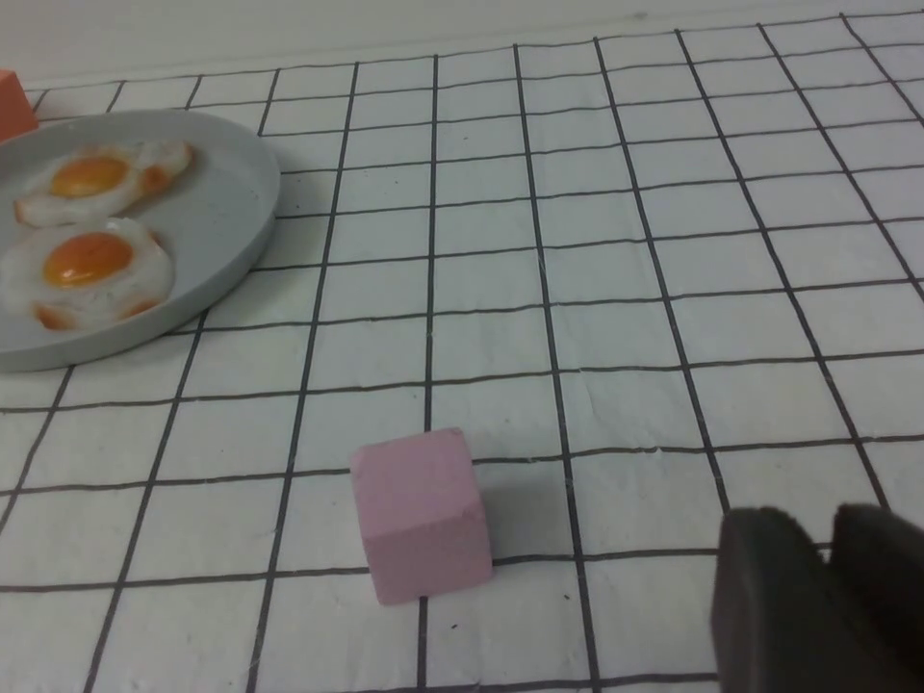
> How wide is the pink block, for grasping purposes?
Maybe 3.4 cm.
